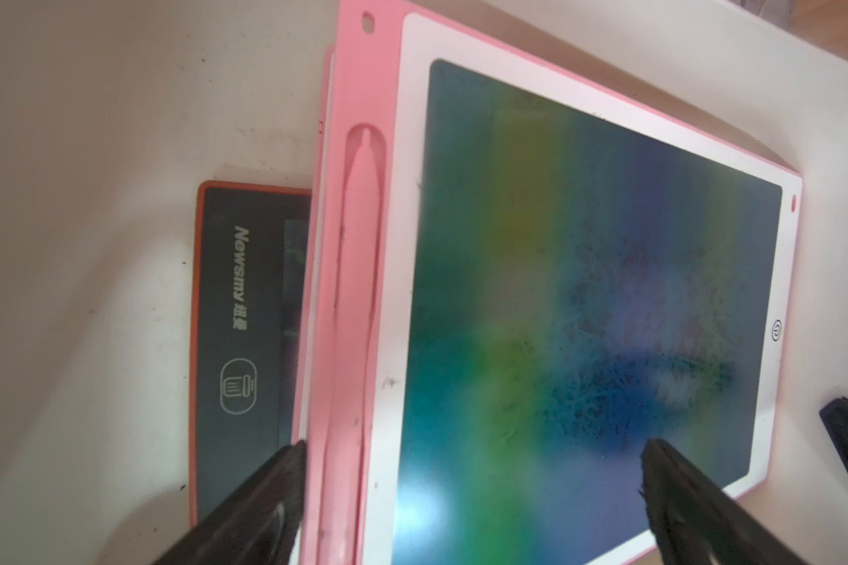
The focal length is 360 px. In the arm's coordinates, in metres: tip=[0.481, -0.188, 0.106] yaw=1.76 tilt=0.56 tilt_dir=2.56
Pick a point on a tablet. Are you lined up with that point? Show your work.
Tablet: at (557, 289)
Spot straight below the gripper: (449, 418)
Gap right in the image ≈ 0.044 m
Gap up in the image ≈ 0.035 m
Image right, in the arm's axes = (cos(yaw), sin(yaw)) = (cos(1.76), sin(1.76)) = (-0.188, 0.982)
Image up, in the arm's axes = (-sin(yaw), cos(yaw)) = (-0.982, -0.188)
Move = gap right · image right + gap up · image up = 0.044 · (-0.188, 0.982) + 0.035 · (-0.982, -0.188) = (-0.043, 0.037) m
Target = tip + move = (0.481, -0.188) + (-0.043, 0.037) = (0.438, -0.151) m
Distance to move = √((-0.043)² + 0.037²) = 0.057 m
Lined up (within 0.02 m)? 0.057 ≥ 0.02, so no
